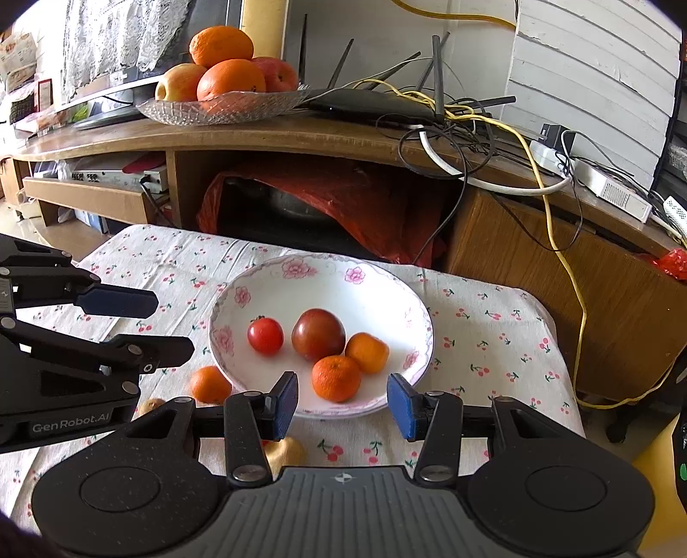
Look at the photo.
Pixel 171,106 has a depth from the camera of ten inches.
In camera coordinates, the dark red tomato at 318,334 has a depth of nine inches.
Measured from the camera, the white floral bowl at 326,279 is twelve inches away.
